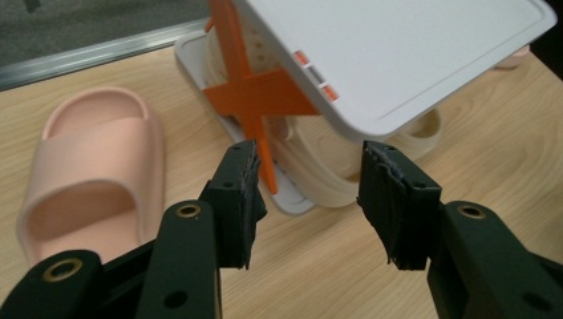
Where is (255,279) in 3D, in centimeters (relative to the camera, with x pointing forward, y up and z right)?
(26.6, -11.1, -2.4)

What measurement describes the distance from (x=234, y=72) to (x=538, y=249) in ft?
1.34

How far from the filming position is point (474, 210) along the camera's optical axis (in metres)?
0.07

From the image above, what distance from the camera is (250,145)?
103 mm

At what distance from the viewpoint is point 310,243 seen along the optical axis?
291mm

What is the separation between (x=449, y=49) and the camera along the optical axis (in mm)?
191

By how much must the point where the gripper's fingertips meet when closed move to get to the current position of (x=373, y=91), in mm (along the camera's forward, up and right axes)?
(50, 40, 42)

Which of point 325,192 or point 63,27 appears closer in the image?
point 325,192

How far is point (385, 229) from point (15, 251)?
297mm

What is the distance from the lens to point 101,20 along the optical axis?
3.754 ft

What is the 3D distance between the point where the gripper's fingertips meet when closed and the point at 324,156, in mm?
188

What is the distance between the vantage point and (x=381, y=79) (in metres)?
0.17

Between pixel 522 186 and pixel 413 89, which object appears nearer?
pixel 413 89

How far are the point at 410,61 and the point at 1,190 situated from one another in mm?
347

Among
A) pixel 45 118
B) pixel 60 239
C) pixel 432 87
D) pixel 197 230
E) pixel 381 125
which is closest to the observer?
pixel 197 230

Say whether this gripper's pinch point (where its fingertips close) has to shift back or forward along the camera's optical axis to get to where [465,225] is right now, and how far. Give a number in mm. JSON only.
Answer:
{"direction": "back", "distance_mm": 46}

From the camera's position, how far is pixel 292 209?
0.29 metres

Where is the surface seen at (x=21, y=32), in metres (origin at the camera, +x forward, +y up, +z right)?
(1.059, 0.469, -0.959)

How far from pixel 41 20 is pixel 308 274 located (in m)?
1.40

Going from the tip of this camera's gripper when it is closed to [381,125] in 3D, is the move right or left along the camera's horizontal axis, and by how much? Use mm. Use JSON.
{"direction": "right", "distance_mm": 43}

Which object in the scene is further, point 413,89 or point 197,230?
point 413,89

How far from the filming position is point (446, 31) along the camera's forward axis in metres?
0.20

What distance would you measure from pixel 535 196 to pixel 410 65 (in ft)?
1.14

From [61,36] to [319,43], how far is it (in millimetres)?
1310

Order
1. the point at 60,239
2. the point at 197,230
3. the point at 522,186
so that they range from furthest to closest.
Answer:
the point at 522,186 → the point at 60,239 → the point at 197,230

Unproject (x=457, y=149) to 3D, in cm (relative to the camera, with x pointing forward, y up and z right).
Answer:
(38.6, 1.4, 23.7)

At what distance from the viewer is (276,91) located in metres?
0.20
